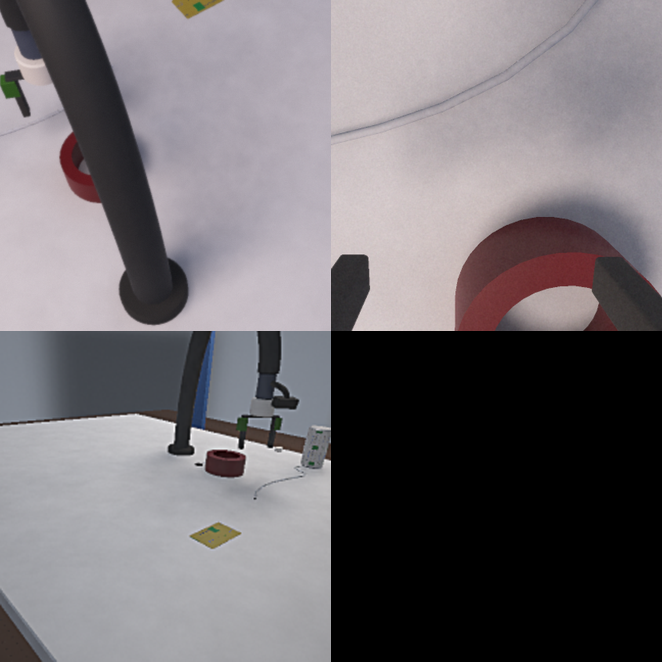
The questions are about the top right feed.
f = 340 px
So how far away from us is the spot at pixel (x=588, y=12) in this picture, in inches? 7.3 in
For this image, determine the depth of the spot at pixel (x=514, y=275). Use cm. 16.1 cm
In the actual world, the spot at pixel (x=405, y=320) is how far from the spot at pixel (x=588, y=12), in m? 0.213 m
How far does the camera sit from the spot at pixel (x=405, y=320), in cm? 21.3 cm
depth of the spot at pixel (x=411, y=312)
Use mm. 212 mm
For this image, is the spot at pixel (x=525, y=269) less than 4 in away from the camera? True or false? false
